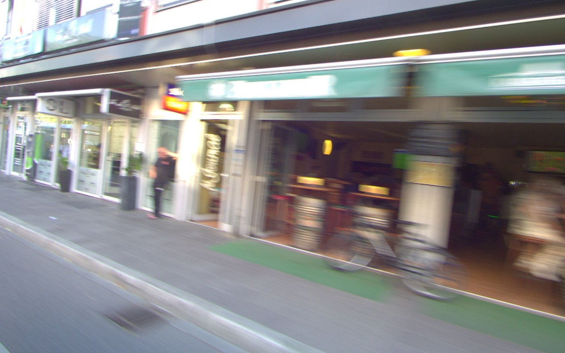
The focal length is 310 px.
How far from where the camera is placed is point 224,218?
6.36 m

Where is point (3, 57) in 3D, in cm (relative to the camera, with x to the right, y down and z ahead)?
(-877, -359, 989)

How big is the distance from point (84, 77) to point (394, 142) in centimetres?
1090

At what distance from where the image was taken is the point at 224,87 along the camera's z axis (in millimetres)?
4074

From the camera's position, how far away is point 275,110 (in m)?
5.83

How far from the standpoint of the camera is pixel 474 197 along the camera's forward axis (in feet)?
28.0

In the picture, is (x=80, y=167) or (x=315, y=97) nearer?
(x=315, y=97)

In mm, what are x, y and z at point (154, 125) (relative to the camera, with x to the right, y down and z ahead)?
(-3192, -1222, 7800)

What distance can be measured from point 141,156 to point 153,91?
159cm

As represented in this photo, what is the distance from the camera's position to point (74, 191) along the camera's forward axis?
9555 millimetres

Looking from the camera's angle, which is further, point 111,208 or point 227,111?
point 111,208

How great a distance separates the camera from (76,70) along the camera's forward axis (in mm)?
7777

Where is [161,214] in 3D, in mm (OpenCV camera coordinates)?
(-2846, 864, 7311)

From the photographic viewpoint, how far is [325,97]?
3340 mm

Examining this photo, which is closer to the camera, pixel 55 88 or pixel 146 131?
pixel 146 131

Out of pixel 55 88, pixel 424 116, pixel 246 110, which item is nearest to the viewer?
pixel 424 116

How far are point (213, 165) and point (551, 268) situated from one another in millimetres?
6274

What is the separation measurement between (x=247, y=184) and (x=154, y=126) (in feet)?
11.0

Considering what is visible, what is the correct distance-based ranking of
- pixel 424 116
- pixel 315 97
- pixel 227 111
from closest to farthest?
pixel 315 97 < pixel 424 116 < pixel 227 111

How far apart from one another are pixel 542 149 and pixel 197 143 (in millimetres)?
10639

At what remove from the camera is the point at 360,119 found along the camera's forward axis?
494cm

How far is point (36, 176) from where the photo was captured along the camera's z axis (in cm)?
1109

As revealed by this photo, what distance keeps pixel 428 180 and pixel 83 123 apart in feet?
32.3
